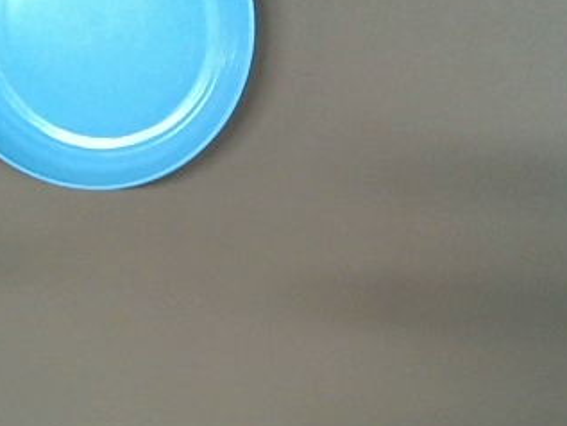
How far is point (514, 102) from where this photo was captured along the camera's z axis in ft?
1.461

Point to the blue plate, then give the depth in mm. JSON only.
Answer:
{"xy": [88, 15], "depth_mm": 422}

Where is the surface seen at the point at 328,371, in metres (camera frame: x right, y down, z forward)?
(0.031, 0.113, 0.495)

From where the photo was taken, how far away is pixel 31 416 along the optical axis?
50.3cm

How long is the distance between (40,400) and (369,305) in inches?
9.80

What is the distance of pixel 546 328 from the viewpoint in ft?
1.601

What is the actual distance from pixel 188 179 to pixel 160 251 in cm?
5.4

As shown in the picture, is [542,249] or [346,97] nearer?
[346,97]

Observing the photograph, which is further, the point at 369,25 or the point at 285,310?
the point at 285,310

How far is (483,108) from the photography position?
0.446m

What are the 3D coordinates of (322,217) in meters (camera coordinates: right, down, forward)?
(0.026, 0.003, 0.464)

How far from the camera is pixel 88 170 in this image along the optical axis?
1.436 ft

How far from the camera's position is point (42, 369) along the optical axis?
49.2 centimetres

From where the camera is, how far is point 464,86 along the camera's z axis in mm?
442

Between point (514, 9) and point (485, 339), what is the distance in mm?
221

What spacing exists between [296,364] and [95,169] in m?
0.195

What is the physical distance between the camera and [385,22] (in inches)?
16.96
